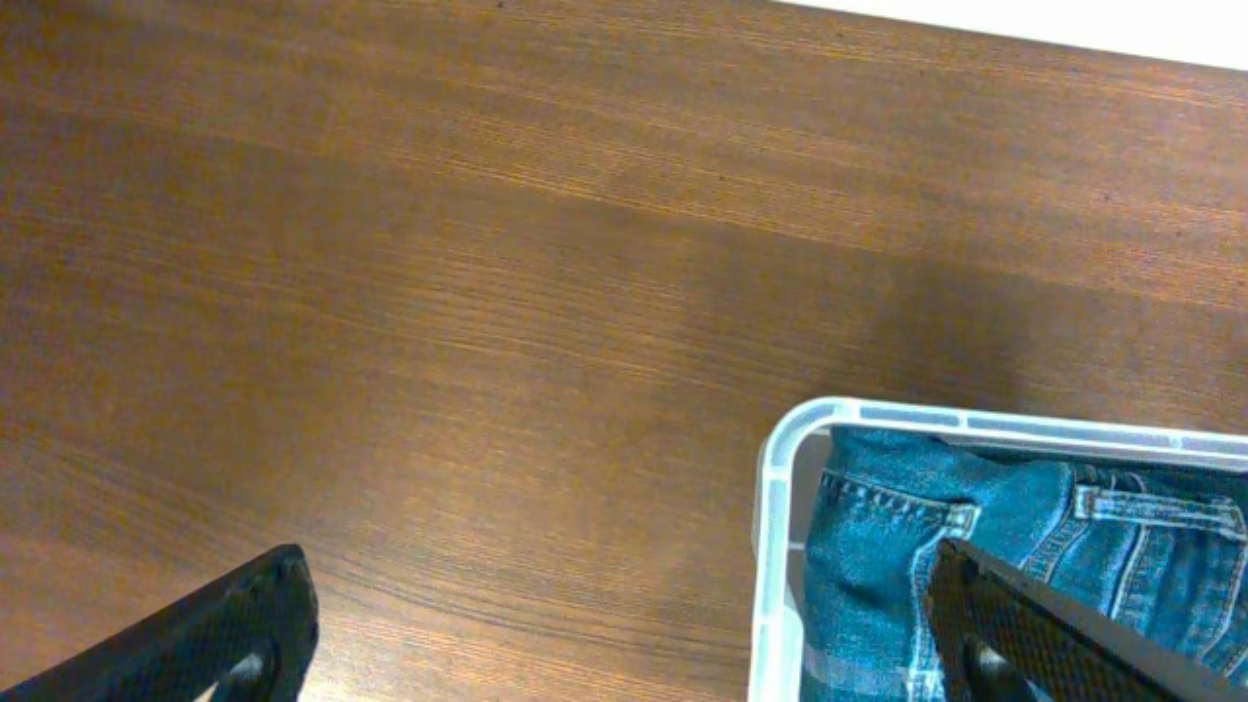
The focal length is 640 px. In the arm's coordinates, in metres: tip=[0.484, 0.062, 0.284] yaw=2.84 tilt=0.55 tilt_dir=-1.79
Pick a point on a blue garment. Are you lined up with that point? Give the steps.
Blue garment: pixel (1128, 535)
Spot straight below the gripper: (646, 452)
Offset right in the picture ≈ 0.204 m
Offset up in the picture ≈ -0.023 m
Picture right, in the arm's axes = (cos(yaw), sin(yaw)) = (cos(2.84), sin(2.84)) = (-0.955, 0.297)
Picture up, in the arm's axes = (-sin(yaw), cos(yaw)) = (-0.297, -0.955)
Move = offset right × picture right + offset up × picture up = 0.204 × (-0.955, 0.297) + (-0.023) × (-0.297, -0.955) = (-0.188, 0.083) m
Target = tip + move = (0.484, 0.062) + (-0.188, 0.083) = (0.296, 0.145) m
Distance to move = √((-0.188)² + 0.083²) = 0.206 m
Lined up (within 0.02 m)? 0.206 ≥ 0.02, so no
